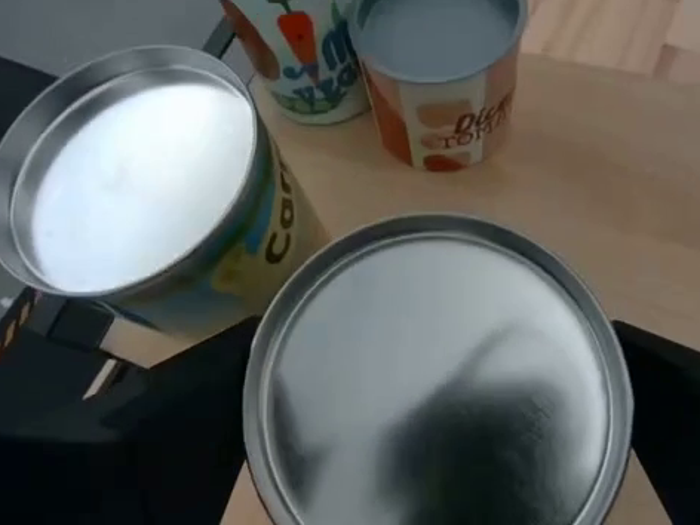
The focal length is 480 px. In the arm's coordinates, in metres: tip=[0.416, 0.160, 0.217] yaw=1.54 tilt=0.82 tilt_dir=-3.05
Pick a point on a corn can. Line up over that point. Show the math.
Corn can: at (132, 169)
Where the gripper would land: (446, 346)
Offset right in the picture: about -0.069 m
Offset up in the picture: about 0.036 m
Picture right, in the arm's axes = (cos(yaw), sin(yaw)) = (cos(1.54), sin(1.54)) = (0.031, 1.000)
Picture up, in the arm's axes = (-sin(yaw), cos(yaw)) = (-1.000, 0.031)
Move = offset right * picture right + offset up * picture up = -0.069 * (0.031, 1.000) + 0.036 * (-1.000, 0.031) = (-0.038, -0.068) m
New position = tip + move = (0.416, 0.160) + (-0.038, -0.068) = (0.378, 0.092) m
Distance to move = sqrt((-0.038)^2 + (-0.068)^2) = 0.078 m
Lined up before the move (within 0.02 m)? 0.078 >= 0.02, so no
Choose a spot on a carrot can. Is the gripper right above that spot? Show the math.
Carrot can: at (295, 51)
Where the gripper would land: (446, 346)
Offset right in the picture: about -0.055 m
Offset up in the picture: about 0.127 m
Picture right, in the arm's axes = (cos(yaw), sin(yaw)) = (cos(1.54), sin(1.54)) = (0.031, 1.000)
Picture up, in the arm's axes = (-sin(yaw), cos(yaw)) = (-1.000, 0.031)
Move = offset right * picture right + offset up * picture up = -0.055 * (0.031, 1.000) + 0.127 * (-1.000, 0.031) = (-0.129, -0.051) m
New position = tip + move = (0.416, 0.160) + (-0.129, -0.051) = (0.287, 0.109) m
Distance to move = sqrt((-0.129)^2 + (-0.051)^2) = 0.139 m
Lined up (within 0.02 m)? 0.139 >= 0.02, so no
